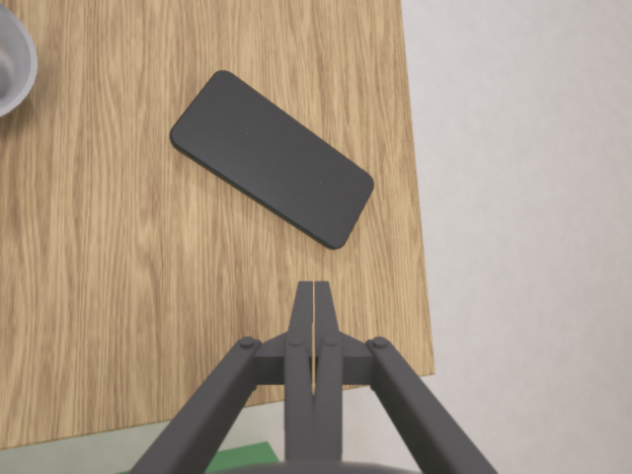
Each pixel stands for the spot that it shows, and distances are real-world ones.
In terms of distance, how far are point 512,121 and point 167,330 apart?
148.3 centimetres

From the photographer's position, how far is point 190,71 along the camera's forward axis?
25.8 centimetres

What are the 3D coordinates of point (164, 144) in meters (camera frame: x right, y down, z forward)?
(-0.102, -0.062, 0.245)

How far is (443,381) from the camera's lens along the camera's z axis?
1104 mm

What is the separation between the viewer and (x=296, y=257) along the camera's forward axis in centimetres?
26.7

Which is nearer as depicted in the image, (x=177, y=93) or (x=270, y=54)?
(x=177, y=93)

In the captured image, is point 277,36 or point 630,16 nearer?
point 277,36

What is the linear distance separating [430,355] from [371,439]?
0.839 metres

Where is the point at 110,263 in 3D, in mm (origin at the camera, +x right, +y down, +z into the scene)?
(-127, 16, 224)

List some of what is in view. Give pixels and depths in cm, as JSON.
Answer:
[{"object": "phone", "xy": [273, 159], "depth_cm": 26.2}]

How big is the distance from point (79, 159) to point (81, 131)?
18 millimetres

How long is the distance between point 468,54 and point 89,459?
1631 mm

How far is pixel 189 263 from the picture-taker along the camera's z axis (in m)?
0.241

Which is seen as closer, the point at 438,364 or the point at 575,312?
the point at 438,364

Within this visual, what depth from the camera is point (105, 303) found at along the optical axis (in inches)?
8.68

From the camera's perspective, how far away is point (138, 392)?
0.723 feet

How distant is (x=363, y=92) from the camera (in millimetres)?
308

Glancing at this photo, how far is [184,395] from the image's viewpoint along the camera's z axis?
0.751 ft
